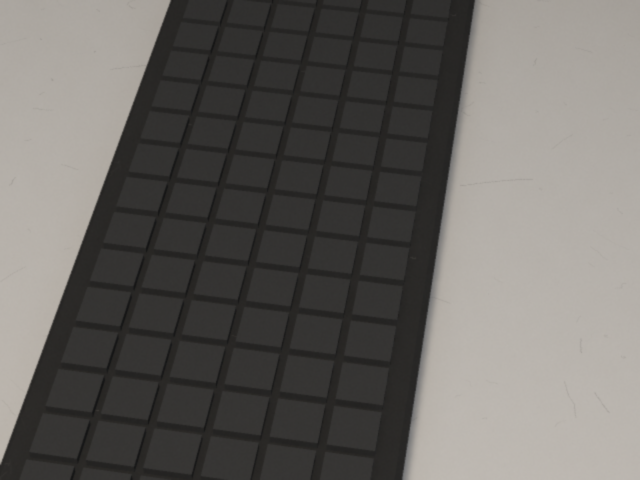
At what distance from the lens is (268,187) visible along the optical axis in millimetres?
600

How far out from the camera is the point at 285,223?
0.58 metres

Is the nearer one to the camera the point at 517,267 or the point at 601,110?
the point at 517,267

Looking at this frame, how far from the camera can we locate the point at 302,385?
1.743 feet

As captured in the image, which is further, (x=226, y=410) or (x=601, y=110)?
(x=601, y=110)

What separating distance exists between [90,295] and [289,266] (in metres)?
0.07

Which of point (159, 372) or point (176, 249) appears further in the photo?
point (176, 249)

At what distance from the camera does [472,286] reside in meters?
0.59

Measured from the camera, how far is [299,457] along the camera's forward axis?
0.51m

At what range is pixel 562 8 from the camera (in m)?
0.70

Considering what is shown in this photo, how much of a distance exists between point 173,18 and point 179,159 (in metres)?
0.09

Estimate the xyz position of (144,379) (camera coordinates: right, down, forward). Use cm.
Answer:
(-6.0, 4.8, 53.6)

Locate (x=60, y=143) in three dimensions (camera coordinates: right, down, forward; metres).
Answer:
(-0.105, -0.039, 0.637)

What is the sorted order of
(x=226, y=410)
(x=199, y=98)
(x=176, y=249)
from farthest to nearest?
(x=199, y=98), (x=176, y=249), (x=226, y=410)

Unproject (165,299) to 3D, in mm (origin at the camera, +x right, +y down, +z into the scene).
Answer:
(-55, 21, 557)

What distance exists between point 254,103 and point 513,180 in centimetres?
10.8

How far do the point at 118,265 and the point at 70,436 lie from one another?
0.252 feet

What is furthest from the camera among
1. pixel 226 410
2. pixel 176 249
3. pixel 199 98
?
pixel 199 98

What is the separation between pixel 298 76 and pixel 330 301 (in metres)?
0.13

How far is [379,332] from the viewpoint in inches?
21.56

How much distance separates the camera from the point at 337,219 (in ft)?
1.92

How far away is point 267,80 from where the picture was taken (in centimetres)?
63.9
